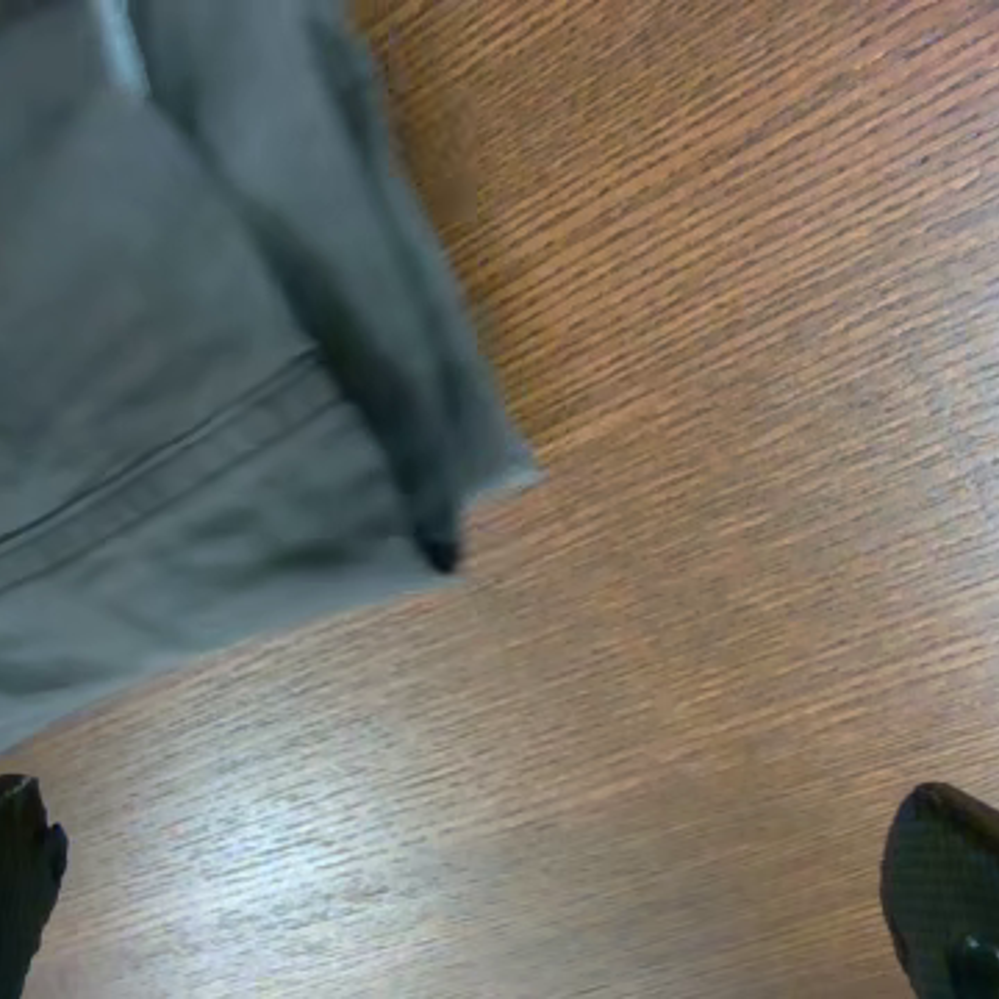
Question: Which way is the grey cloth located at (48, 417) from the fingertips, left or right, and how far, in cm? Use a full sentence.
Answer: The lateral move that lines the hand up with the grey cloth located at (48, 417) is 9.0 cm left.

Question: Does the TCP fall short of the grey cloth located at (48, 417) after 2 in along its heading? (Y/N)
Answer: Y

